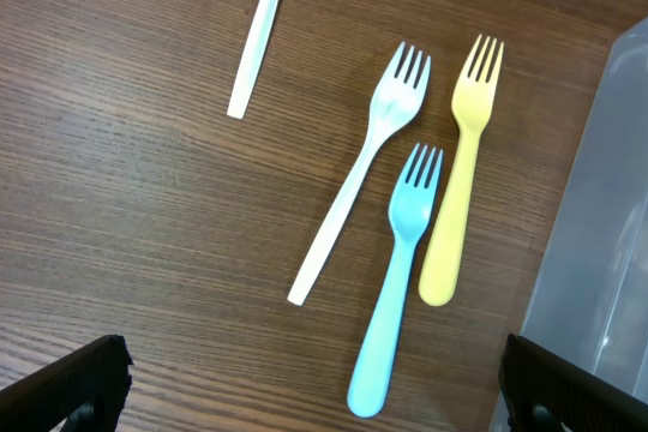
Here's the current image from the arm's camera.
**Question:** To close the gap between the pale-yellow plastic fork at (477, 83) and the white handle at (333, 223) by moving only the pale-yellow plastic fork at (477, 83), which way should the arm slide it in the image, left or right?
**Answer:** left

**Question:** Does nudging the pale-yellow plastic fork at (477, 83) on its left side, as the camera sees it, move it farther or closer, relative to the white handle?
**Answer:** farther

